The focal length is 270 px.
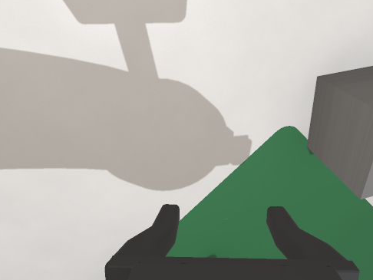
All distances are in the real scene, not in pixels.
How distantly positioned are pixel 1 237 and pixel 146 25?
0.590 ft

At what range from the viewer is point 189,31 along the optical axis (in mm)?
146

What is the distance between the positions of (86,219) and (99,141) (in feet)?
0.23

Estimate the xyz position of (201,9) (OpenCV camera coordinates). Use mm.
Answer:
(8, -70, 141)

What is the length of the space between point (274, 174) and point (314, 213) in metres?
0.08

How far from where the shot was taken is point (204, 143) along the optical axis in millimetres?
189

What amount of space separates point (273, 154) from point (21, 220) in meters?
0.19

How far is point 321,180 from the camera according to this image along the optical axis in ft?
0.77

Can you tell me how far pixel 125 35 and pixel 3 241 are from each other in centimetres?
17.3

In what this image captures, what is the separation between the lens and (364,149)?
0.483 feet

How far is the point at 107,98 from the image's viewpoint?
0.16 m

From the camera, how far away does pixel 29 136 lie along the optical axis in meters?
0.16

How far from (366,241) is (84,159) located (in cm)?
33.3

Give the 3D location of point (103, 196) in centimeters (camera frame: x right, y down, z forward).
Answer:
(-5.9, 4.1, 19.8)

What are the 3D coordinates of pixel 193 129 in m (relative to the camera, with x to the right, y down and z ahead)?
(0.005, -0.007, 0.181)

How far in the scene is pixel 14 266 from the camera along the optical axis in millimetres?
218

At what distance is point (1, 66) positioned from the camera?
14.0 centimetres

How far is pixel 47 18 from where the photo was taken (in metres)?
0.13
